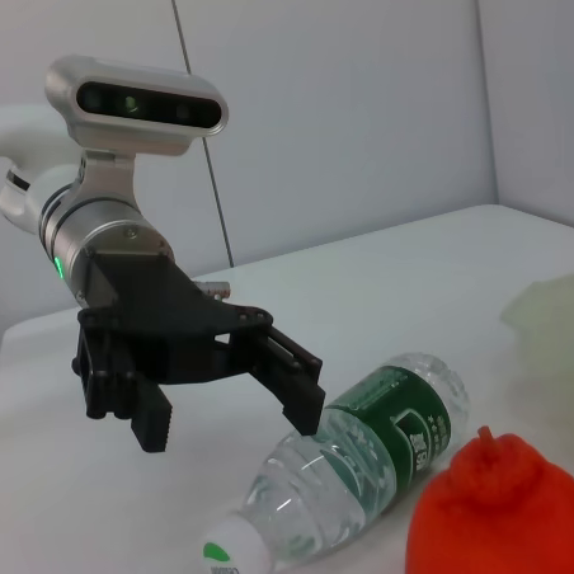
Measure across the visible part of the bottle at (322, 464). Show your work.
Actual size ≈ 6.0 cm
Edge pixels: (292, 432), (375, 519)
Size in the image = sqrt((375 - 292)^2 + (519 - 432)^2) = 120 px
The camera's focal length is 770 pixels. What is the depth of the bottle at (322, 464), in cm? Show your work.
Depth = focal length * actual size / size in the image = 770 * 6.0 / 120 = 38.5 cm
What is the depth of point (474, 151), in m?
0.96
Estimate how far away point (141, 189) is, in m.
0.89
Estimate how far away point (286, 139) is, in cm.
90.7
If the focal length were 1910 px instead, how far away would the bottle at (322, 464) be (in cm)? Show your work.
Depth = focal length * actual size / size in the image = 1910 * 6.0 / 120 = 95.5 cm
